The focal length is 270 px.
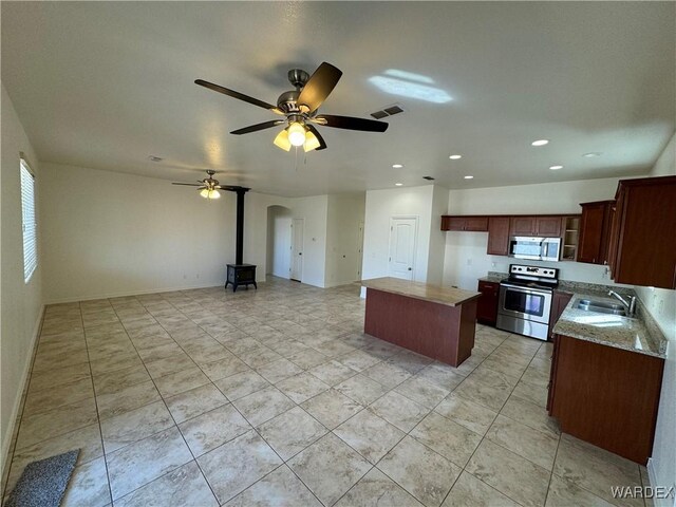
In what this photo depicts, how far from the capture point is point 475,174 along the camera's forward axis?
15.3 feet

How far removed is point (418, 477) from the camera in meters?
1.90

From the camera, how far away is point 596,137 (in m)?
2.80

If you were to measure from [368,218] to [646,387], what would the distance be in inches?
221

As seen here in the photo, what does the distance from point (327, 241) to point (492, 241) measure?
4.37 meters

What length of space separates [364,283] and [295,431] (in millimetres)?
2342

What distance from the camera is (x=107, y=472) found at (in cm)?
184

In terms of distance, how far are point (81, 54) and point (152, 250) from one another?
18.5ft

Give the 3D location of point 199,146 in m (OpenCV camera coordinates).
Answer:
(-1.90, -1.47, 3.71)

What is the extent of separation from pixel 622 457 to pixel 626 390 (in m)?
0.57

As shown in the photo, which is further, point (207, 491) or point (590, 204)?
point (590, 204)

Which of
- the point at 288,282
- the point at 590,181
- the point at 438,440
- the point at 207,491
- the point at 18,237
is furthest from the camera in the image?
the point at 288,282

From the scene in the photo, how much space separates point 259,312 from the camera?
5555 mm

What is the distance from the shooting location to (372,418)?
97.9 inches

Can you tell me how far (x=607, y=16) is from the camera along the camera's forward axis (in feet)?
4.32

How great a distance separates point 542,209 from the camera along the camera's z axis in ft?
16.7

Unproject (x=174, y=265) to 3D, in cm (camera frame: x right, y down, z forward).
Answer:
(-420, 31, 698)

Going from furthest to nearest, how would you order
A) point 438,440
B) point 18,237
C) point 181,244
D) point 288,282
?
point 288,282
point 181,244
point 18,237
point 438,440

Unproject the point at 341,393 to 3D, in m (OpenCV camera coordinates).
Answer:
(0.04, 1.47, 2.85)

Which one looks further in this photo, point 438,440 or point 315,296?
point 315,296

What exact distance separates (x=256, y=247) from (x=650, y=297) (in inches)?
322

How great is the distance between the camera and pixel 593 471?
80.0 inches
